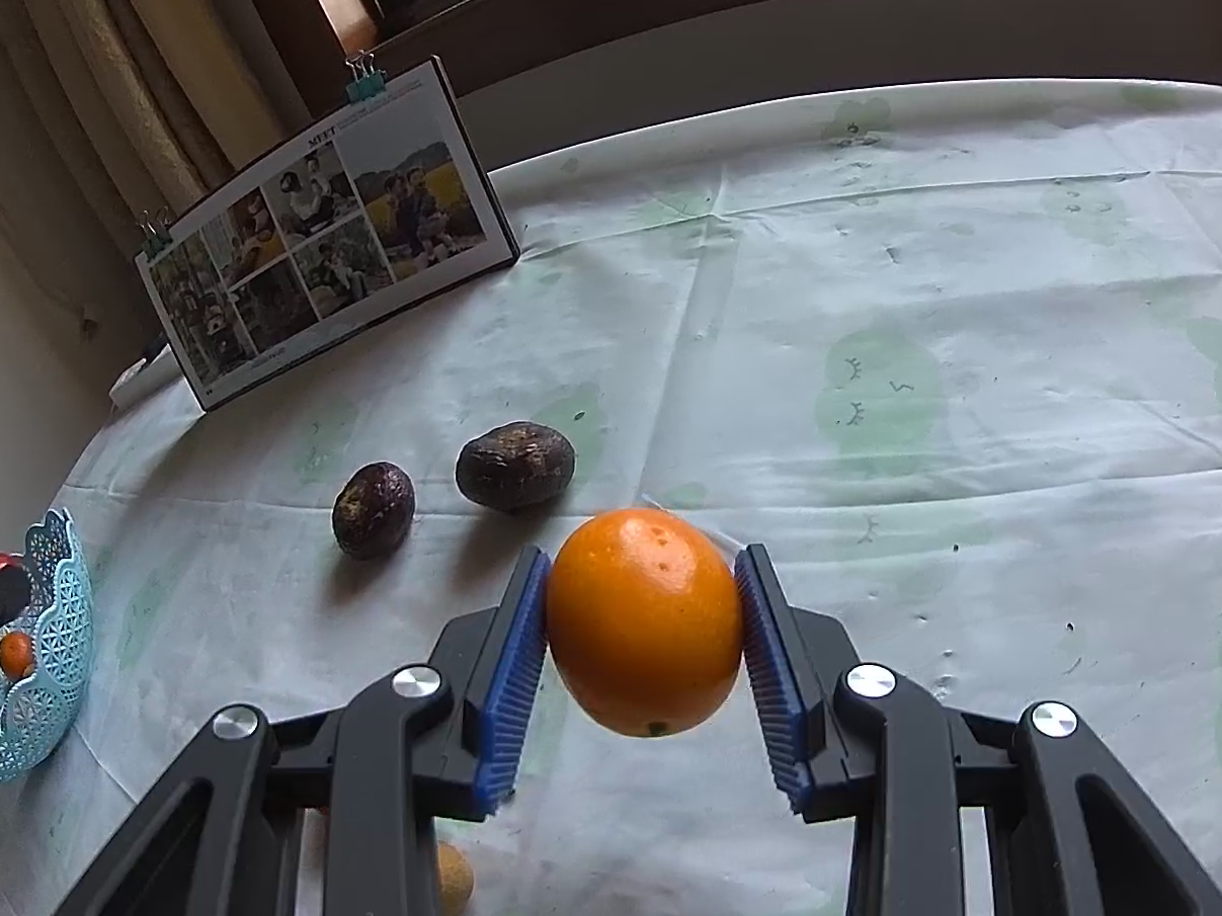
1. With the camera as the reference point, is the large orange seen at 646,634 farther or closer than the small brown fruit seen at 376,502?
closer
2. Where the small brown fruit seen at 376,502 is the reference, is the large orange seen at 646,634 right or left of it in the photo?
right
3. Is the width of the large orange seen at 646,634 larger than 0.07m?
No.
